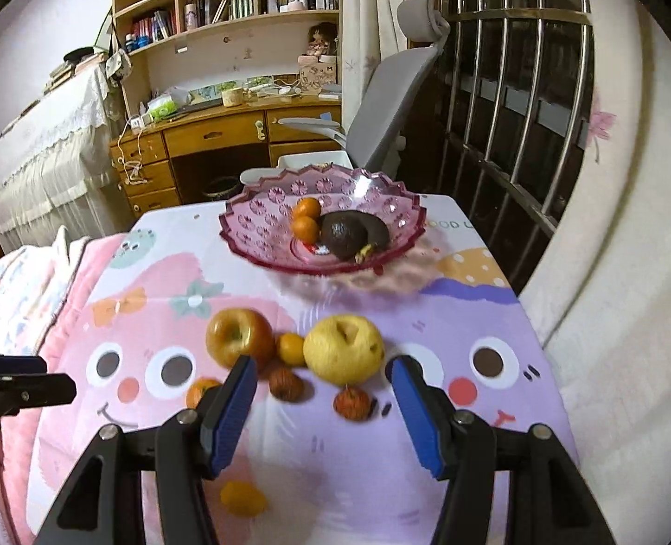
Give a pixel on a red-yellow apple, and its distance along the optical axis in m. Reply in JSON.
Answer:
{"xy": [238, 335], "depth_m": 0.243}

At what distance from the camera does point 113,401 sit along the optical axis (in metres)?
0.22

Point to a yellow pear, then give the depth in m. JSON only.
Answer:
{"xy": [344, 347], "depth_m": 0.226}

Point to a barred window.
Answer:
(518, 120)

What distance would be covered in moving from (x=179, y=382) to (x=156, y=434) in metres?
0.23

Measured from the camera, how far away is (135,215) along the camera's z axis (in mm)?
1311

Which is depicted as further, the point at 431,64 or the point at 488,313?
the point at 431,64

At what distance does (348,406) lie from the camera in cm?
22.1

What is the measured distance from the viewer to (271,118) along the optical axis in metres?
1.04

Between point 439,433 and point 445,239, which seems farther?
point 445,239

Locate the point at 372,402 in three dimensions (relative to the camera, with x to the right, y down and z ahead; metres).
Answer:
(0.035, 0.121, 0.244)

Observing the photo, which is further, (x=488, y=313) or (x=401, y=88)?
(x=401, y=88)

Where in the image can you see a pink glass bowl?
[248,226]

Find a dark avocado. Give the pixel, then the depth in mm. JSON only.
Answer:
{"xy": [346, 236], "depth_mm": 356}

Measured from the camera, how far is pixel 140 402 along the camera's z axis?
0.23 meters

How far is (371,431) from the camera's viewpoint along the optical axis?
0.733 feet

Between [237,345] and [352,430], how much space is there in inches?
5.09

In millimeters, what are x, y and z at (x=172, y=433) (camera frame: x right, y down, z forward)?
(-47, 46, 62)

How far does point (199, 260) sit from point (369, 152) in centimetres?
48.9

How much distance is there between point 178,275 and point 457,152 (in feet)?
2.42

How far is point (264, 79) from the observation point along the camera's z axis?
1.32 meters

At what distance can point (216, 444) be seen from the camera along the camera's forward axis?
64 mm

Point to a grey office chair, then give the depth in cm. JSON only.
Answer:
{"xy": [393, 107], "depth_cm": 54.1}
